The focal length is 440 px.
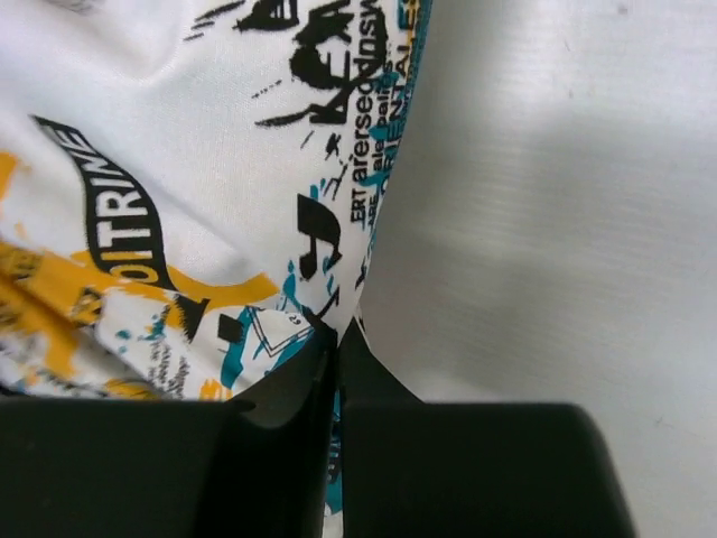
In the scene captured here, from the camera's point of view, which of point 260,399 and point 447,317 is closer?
point 260,399

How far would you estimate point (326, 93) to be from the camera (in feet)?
0.369

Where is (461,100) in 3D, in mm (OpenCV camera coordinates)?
(33, -58, 142)

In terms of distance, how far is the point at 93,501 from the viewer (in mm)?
29

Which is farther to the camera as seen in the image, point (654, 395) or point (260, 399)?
point (654, 395)

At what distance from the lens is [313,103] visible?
0.375 ft

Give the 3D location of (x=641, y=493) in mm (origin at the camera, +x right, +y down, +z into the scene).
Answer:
(117, 90, 179)

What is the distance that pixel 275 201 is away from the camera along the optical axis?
0.129 meters

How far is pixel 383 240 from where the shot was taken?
0.178m

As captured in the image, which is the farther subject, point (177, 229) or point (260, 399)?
point (177, 229)

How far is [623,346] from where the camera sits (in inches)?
6.10

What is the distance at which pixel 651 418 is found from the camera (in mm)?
162

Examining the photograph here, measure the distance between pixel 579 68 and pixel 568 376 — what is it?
0.110 meters

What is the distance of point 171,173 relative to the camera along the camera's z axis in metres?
0.135

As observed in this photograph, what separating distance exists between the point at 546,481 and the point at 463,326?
0.502 ft

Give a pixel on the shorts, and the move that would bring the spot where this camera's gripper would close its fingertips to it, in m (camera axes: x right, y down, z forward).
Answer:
(225,202), offset (-0.035, -0.040, -0.016)

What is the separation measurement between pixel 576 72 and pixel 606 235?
52mm
